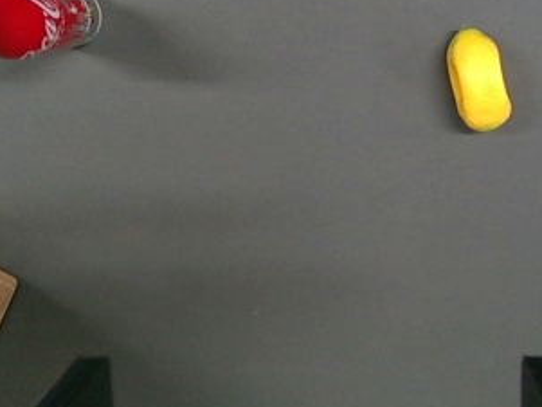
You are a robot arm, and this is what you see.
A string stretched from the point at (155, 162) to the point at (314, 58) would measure one hundred sixty-six millimetres.
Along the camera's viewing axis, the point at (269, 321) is six hundred fifty-six millimetres out.
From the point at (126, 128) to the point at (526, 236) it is three hundred sixty-five millimetres.
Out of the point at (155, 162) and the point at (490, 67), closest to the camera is the point at (490, 67).
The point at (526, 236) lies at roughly six hundred seven millimetres from the camera.
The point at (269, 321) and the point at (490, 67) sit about three hundred six millimetres from each other.
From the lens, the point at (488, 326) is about six hundred thirty-six millimetres away.
